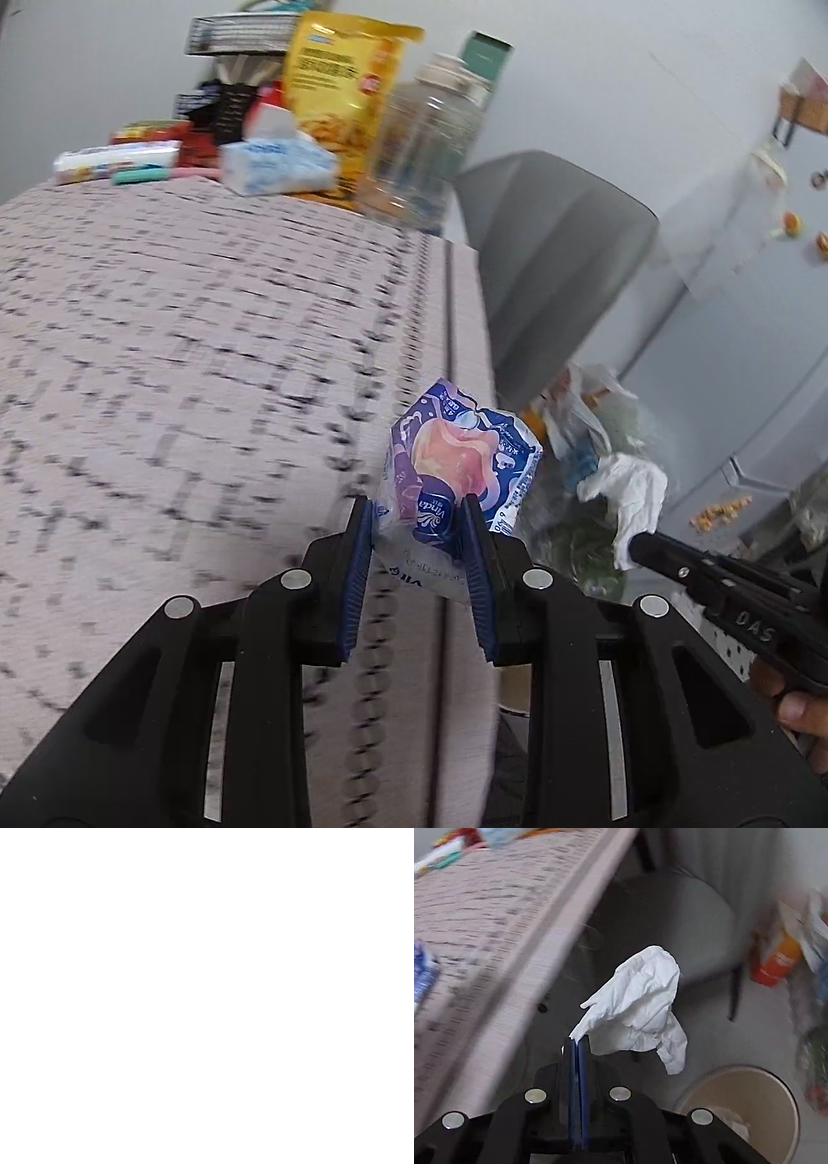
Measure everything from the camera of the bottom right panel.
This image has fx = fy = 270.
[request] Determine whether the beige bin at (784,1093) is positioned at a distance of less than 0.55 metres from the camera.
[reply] Yes.
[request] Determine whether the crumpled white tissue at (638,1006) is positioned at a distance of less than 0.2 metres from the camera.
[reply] Yes.
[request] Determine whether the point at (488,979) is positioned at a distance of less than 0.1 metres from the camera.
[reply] No.
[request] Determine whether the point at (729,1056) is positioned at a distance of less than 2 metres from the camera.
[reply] Yes.
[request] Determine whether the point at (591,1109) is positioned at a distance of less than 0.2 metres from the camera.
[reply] Yes.
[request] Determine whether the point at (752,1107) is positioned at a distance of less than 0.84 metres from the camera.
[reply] Yes.
